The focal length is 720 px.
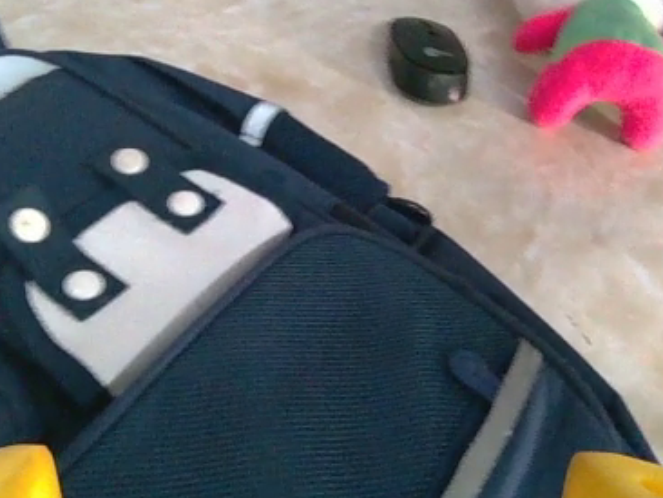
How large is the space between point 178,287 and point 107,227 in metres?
0.044

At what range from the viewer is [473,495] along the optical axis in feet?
0.765

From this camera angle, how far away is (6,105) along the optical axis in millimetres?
336

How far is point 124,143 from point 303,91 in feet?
0.676

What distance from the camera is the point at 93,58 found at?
1.240 ft

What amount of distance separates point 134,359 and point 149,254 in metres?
0.052

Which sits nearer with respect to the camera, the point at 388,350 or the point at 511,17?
the point at 388,350

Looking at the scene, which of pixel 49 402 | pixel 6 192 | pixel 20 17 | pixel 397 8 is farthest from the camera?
pixel 397 8

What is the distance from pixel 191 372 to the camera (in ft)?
0.809

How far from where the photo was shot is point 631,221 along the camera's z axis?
0.501m

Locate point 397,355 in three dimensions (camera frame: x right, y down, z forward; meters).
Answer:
(0.024, 0.039, 0.266)

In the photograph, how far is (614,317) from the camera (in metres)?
0.446

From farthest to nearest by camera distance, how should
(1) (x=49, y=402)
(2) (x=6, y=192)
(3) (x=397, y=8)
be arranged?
1. (3) (x=397, y=8)
2. (2) (x=6, y=192)
3. (1) (x=49, y=402)

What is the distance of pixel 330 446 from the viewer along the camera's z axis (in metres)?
0.240

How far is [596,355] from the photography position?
42.5 cm

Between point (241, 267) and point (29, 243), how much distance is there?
0.084 metres

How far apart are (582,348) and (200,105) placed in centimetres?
26.2

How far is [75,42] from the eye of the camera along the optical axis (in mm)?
490

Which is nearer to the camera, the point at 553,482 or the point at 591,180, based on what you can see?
the point at 553,482

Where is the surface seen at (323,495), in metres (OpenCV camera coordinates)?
(-0.003, 0.078, 0.229)

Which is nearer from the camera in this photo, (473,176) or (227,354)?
(227,354)

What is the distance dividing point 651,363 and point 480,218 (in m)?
0.134

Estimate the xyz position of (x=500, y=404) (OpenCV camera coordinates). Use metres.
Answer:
(0.061, 0.056, 0.259)
